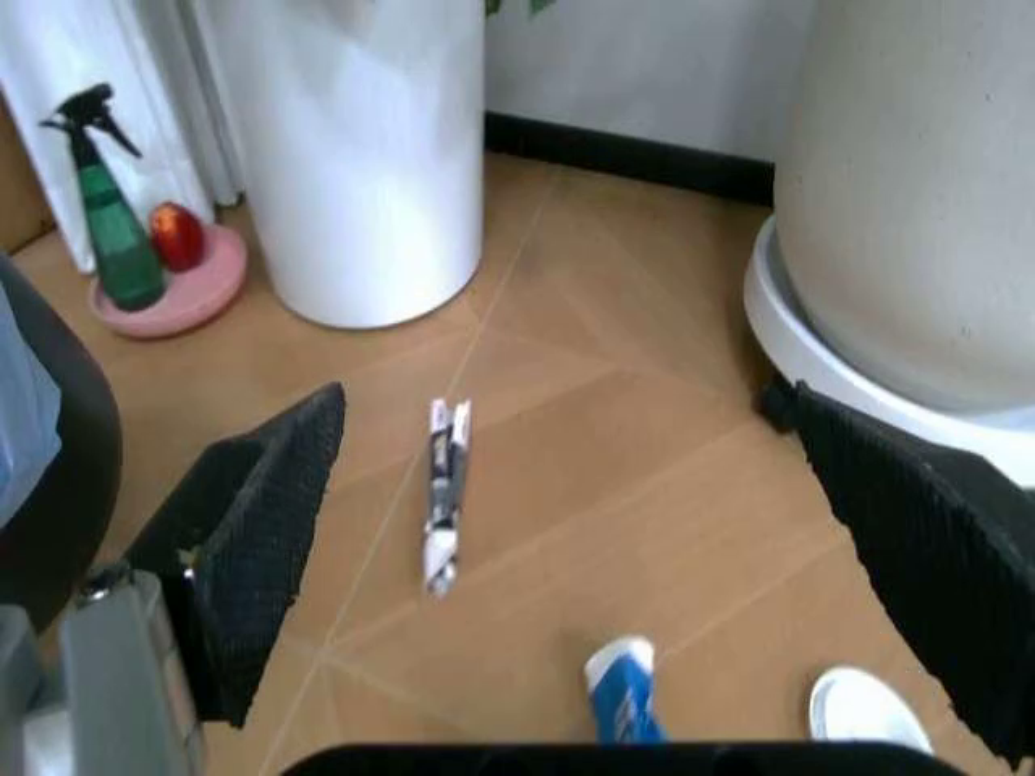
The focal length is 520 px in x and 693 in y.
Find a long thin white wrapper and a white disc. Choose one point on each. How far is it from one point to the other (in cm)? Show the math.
Long thin white wrapper: at (445, 490), depth ≈ 52.7 cm
White disc: at (870, 708), depth ≈ 42.9 cm
Offset across the image ≈ 38.6 cm
Depth offset = 52.7 - 42.9 = 9.8 cm
Straight-line distance = √(offset across the image² + depth offset²) = √(38.6² + 9.8²) = 39.8 cm
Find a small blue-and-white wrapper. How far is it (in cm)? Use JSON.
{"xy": [623, 687], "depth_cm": 40.2}
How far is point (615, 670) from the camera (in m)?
0.414
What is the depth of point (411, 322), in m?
0.749
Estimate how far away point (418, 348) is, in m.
0.716
